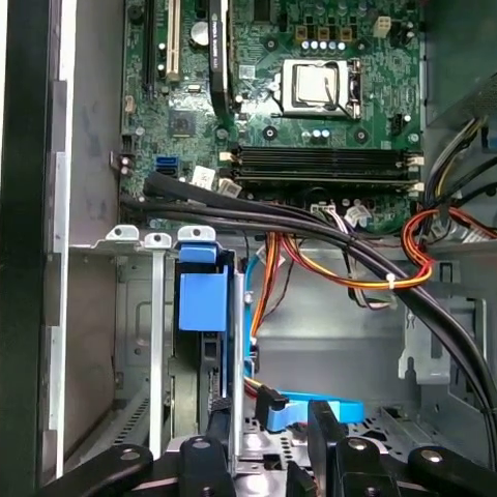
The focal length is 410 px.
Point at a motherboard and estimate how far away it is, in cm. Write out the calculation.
Pixel: (283, 100)
Edge pixels: (122, 111), (420, 111)
Apparent span = 420 - 122 = 298 px
Physical span ≈ 24.6 cm
Depth = focal length * physical span / apparent span = 410 * 24.6 / 298 = 33.8 cm
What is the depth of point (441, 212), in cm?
29.7
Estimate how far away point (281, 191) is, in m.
0.324
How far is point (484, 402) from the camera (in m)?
0.214
